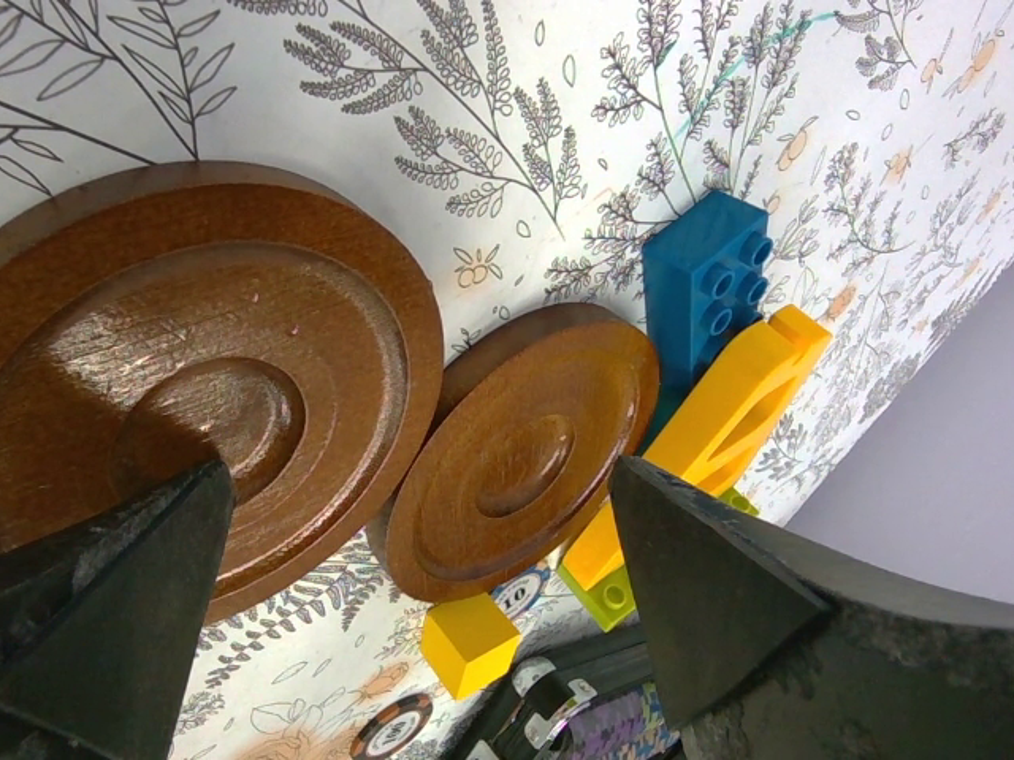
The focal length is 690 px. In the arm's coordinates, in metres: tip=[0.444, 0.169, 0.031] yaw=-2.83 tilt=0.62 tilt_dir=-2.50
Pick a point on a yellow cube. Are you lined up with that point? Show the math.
Yellow cube: pixel (468, 642)
Where the gripper would land, going straight down: (374, 425)
Error right in the picture ~ 0.029 m
Error up in the picture ~ -0.113 m
Picture right, in the arm's axes = (cos(yaw), sin(yaw)) = (cos(-2.83), sin(-2.83)) = (-0.952, -0.307)
Picture up, in the arm's axes = (-sin(yaw), cos(yaw)) = (0.307, -0.952)
Move = error right * picture right + error up * picture up = 0.029 * (-0.952, -0.307) + (-0.113) * (0.307, -0.952) = (-0.062, 0.099) m
Target = tip + move = (0.444, 0.169) + (-0.062, 0.099) = (0.382, 0.268) m
Distance to move = sqrt((-0.062)**2 + 0.099**2) = 0.117 m
Lined up (within 0.02 m)? 0.117 >= 0.02, so no
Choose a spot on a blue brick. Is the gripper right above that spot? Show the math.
Blue brick: pixel (707, 254)
Where the gripper would land, going straight down: (374, 425)
Error right in the picture ~ 0.106 m
Error up in the picture ~ 0.016 m
Picture right, in the arm's axes = (cos(yaw), sin(yaw)) = (cos(-2.83), sin(-2.83)) = (-0.952, -0.307)
Picture up, in the arm's axes = (-sin(yaw), cos(yaw)) = (0.307, -0.952)
Move = error right * picture right + error up * picture up = 0.106 * (-0.952, -0.307) + 0.016 * (0.307, -0.952) = (-0.096, -0.048) m
Target = tip + move = (0.444, 0.169) + (-0.096, -0.048) = (0.348, 0.121) m
Distance to move = sqrt((-0.096)**2 + (-0.048)**2) = 0.107 m
Lined up (within 0.02 m)? 0.107 >= 0.02, so no
